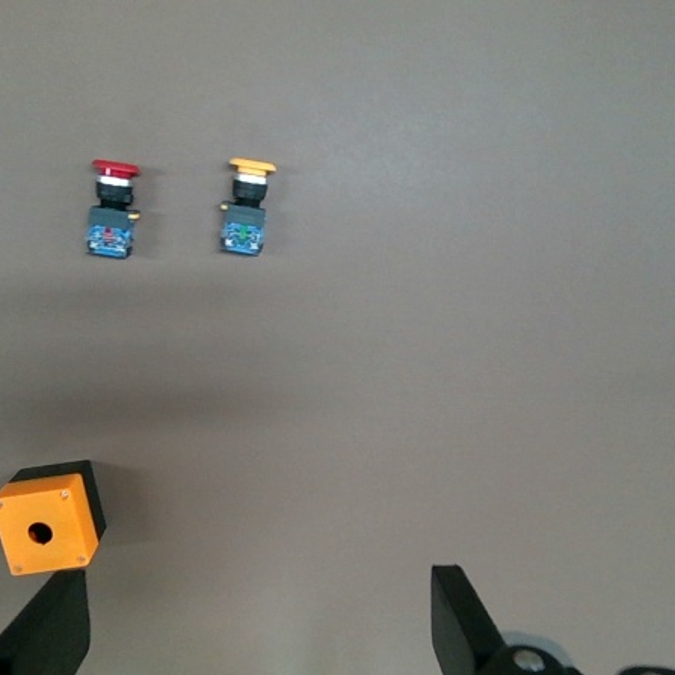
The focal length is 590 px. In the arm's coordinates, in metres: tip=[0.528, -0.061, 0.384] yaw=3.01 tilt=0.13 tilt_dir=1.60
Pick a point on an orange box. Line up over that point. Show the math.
Orange box: pixel (47, 514)
Going straight down, the gripper lands at: (273, 328)
Gap right in the image ≈ -0.200 m
Gap up in the image ≈ -0.151 m
Image right, in the arm's axes = (cos(yaw), sin(yaw)) = (cos(3.01), sin(3.01)) = (-0.991, 0.131)
Image up, in the arm's axes = (-sin(yaw), cos(yaw)) = (-0.131, -0.991)
Move = gap right * image right + gap up * image up = -0.200 * (-0.991, 0.131) + (-0.151) * (-0.131, -0.991) = (0.218, 0.123) m
Goal = tip + move = (0.528, -0.061) + (0.218, 0.123) = (0.746, 0.062) m
Distance to move = sqrt(0.218^2 + 0.123^2) = 0.250 m
Lined up before the move (within 0.02 m)? 0.250 >= 0.02, so no
